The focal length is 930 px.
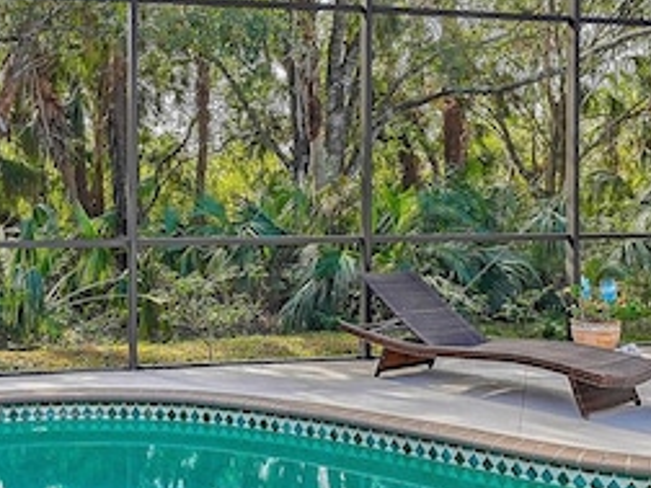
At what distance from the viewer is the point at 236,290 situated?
9780mm

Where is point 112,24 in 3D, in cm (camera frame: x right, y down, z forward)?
(-225, -232, 957)

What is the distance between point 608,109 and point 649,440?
292 inches

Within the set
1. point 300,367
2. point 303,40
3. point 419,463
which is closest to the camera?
point 419,463

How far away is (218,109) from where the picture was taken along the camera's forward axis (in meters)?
11.2

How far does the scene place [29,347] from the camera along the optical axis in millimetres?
8933

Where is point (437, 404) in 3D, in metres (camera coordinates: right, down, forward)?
(0.69, 1.01, 6.08)

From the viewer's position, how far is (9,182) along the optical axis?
9201 millimetres

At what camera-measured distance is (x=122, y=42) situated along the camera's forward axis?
386 inches

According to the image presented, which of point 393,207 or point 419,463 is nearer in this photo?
point 419,463

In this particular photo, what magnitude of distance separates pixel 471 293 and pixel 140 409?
4.67 meters

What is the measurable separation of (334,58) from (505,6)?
2.03m

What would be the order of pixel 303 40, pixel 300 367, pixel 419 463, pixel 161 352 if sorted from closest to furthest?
pixel 419 463
pixel 300 367
pixel 161 352
pixel 303 40

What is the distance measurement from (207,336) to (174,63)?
3344mm

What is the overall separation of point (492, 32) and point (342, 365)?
219 inches

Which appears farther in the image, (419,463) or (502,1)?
(502,1)

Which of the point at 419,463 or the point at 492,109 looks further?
the point at 492,109

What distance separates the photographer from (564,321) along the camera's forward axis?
9.70 metres

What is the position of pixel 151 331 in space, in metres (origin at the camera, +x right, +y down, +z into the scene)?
(-1.73, 0.87, 9.13)

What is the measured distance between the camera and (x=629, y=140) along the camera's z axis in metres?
12.2

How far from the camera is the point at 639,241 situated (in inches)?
403

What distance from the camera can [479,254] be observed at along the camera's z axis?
32.5 ft

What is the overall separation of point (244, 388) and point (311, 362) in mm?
1133
